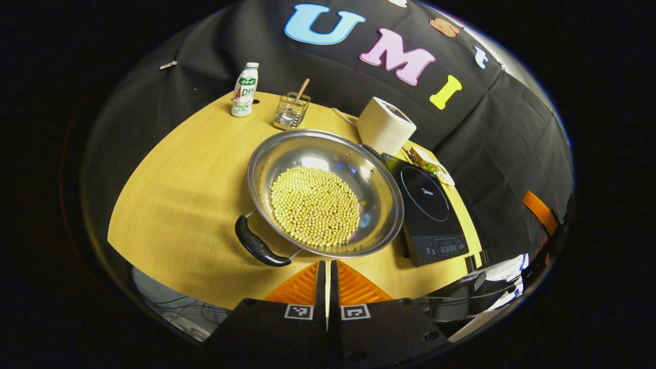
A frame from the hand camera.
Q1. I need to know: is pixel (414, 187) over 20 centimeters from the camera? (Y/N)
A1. Y.

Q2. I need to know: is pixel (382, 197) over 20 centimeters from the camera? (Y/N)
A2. Y.

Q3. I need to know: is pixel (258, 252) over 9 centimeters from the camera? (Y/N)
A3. Y.

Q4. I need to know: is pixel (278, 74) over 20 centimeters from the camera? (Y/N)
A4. Y.

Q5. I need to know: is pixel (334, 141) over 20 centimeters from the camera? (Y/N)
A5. Y.

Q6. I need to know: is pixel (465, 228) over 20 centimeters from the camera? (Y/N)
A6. Y.

